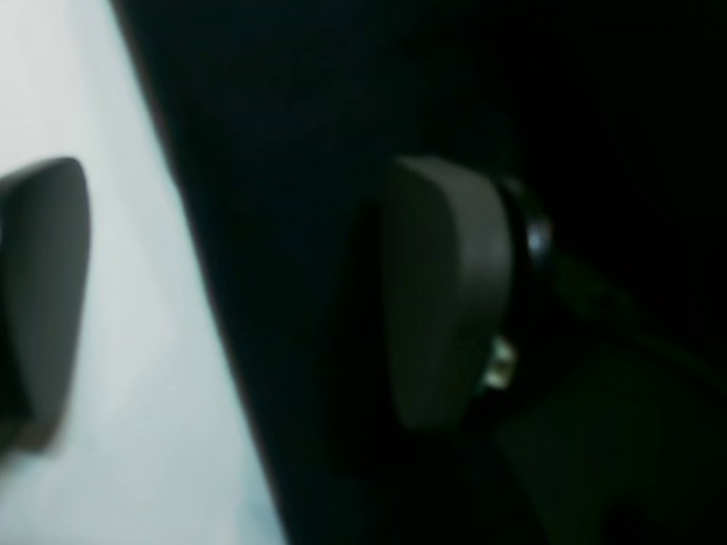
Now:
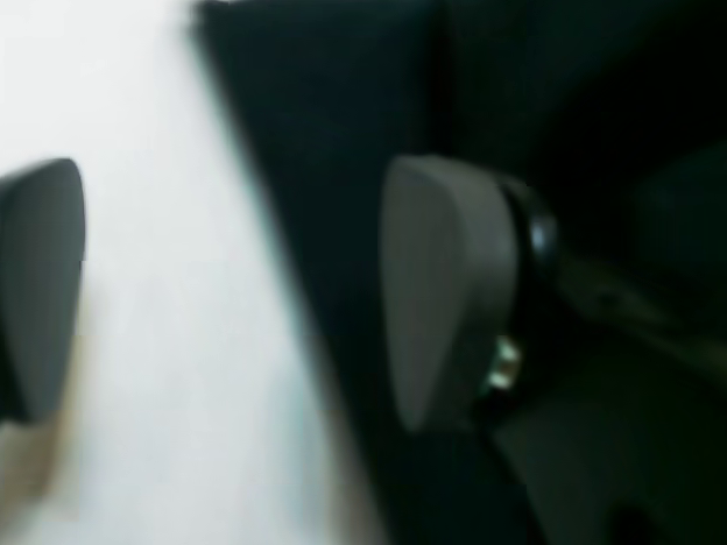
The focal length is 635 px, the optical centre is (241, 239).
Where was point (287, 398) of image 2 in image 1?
[200, 484]
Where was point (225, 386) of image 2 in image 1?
[116, 479]
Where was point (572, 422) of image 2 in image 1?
on the gripper
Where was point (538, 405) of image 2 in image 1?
on the gripper
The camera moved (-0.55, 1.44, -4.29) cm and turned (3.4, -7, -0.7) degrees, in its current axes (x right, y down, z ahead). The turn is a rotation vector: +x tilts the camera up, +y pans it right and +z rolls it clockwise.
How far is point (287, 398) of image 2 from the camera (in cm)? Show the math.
Match in image 1: (200, 484)
Lens distortion: small
With the camera's turn undone = (200, 484) rotated by (-3.4, 7, 0.7) degrees = (274, 528)
Disparity in y = 528 - 398 = 130 px
Pixels from centre = 528 - 239 = 289 px
Depth = (focal length · move down - pixels from centre · move ahead) / disparity = (635 · 1.44 - 289 · (-4.29)) / 130 = (914.4 - (-1239.81)) / 130 = 2154.21 / 130 = 16.6 cm
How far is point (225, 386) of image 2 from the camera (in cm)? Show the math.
Match in image 1: (116, 479)
Lens distortion: small
With the camera's turn undone = (116, 479) rotated by (-3.4, 7, 0.7) degrees = (190, 518)
Disparity in y = 518 - 386 = 132 px
Pixels from centre = 518 - 239 = 279 px
Depth = (focal length · move down - pixels from centre · move ahead) / disparity = (635 · 1.44 - 279 · (-4.29)) / 132 = (914.4 - (-1196.91)) / 132 = 2111.31 / 132 = 16.0 cm
